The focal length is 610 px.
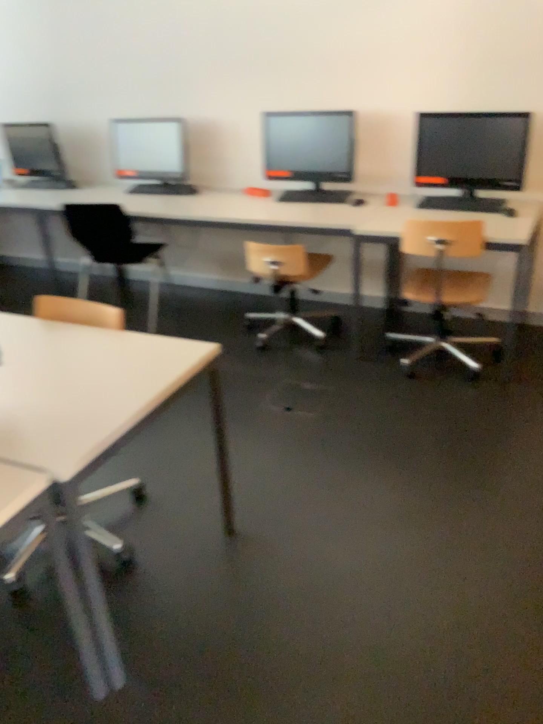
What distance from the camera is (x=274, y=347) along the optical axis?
358 centimetres

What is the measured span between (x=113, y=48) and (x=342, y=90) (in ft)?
5.31

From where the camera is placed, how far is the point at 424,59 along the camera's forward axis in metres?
3.35

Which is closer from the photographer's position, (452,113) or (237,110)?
(452,113)

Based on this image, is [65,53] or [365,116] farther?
[65,53]

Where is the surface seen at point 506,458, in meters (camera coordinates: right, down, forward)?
(0.96, 0.42, 2.49)

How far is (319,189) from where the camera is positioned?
377 centimetres

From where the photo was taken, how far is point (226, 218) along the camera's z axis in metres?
3.43

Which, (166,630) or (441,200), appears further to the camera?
(441,200)

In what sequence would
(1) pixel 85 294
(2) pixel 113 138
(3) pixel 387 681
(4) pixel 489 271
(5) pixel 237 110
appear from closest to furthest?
(3) pixel 387 681 → (4) pixel 489 271 → (5) pixel 237 110 → (2) pixel 113 138 → (1) pixel 85 294

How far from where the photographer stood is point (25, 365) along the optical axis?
180cm

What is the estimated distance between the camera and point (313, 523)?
2203mm

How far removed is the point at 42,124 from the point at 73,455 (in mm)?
3831

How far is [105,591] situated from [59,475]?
2.55 feet

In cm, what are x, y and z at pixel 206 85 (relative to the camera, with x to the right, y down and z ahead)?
(-41, -175, 396)

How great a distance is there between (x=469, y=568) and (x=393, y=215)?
180 centimetres

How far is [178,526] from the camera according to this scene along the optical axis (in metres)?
2.23

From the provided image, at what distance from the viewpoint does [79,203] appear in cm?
360

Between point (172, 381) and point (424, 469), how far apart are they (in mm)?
1221

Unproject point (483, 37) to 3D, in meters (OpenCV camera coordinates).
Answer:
(1.11, -1.66, 3.18)

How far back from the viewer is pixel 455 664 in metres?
1.67

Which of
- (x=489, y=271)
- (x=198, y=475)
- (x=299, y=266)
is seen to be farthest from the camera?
(x=299, y=266)

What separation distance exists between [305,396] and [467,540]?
1172mm
